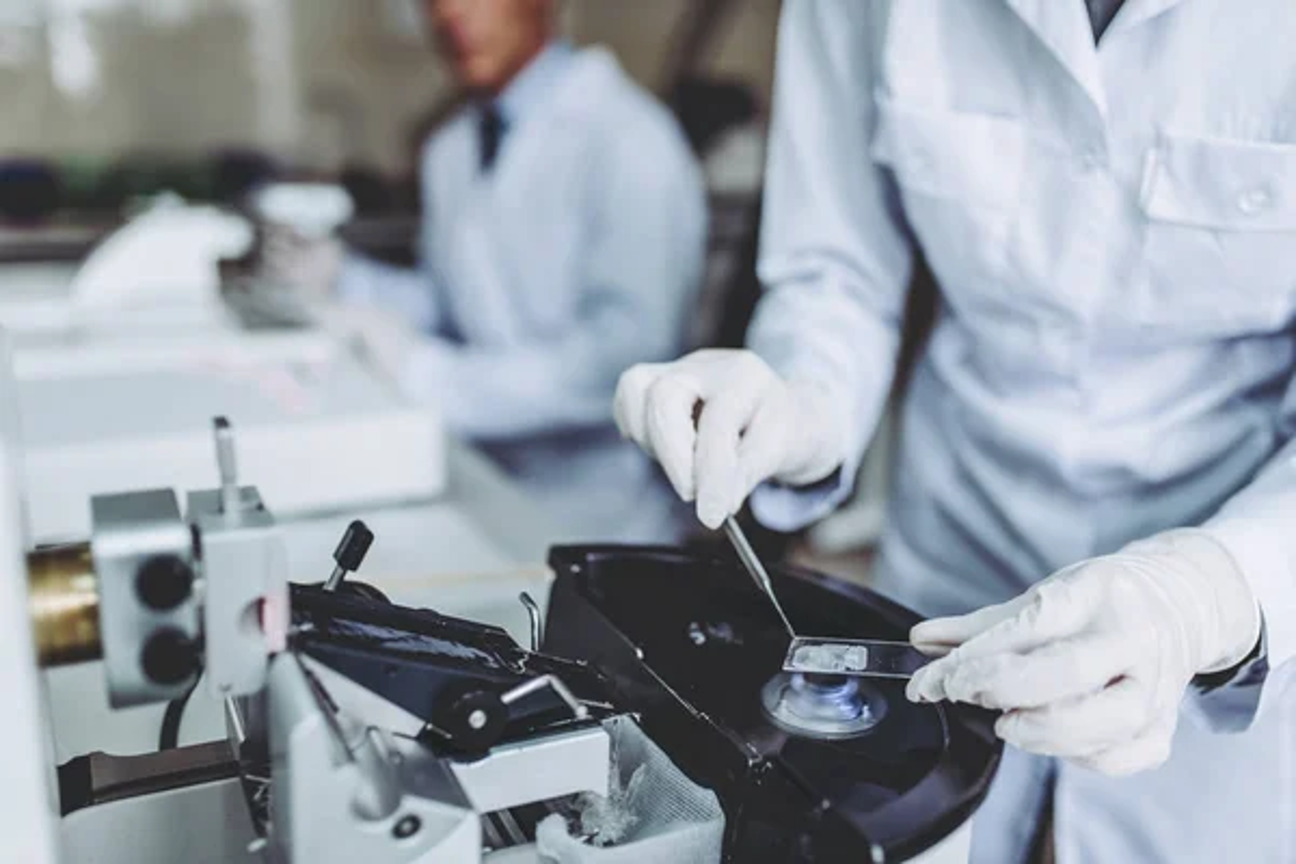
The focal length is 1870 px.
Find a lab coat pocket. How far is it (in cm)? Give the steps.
Pixel: (955, 189)
Edge pixels: (927, 109), (994, 297)
Apparent size = √((994 - 927)² + (297 - 109)²) = 200 px
Actual size ≈ 12.8 cm
Distance = focal length × actual size / apparent size = 1870 × 12.8 / 200 = 119.7 cm
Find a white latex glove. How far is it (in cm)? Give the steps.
Pixel: (1096, 653)
Edge pixels: (910, 696), (1256, 605)
Apparent size = √((1256 - 910)² + (696 - 605)²) = 358 px
Actual size ≈ 17.4 cm
Distance = focal length × actual size / apparent size = 1870 × 17.4 / 358 = 90.9 cm
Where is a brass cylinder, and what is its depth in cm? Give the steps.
Pixel: (63, 603)
Edge pixels: (61, 547), (68, 664)
Apparent size = √((68 - 61)² + (664 - 547)²) = 117 px
Actual size ≈ 5.2 cm
Distance = focal length × actual size / apparent size = 1870 × 5.2 / 117 = 83.1 cm
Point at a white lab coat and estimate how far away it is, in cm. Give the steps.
Pixel: (554, 290)
Edge pixels: (562, 536), (579, 52)
Apparent size = √((579 - 562)² + (536 - 52)²) = 484 px
Actual size ≈ 56.5 cm
Distance = focal length × actual size / apparent size = 1870 × 56.5 / 484 = 218.3 cm
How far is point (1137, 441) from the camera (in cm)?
119.7
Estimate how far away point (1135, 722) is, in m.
0.91
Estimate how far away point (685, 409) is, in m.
1.10
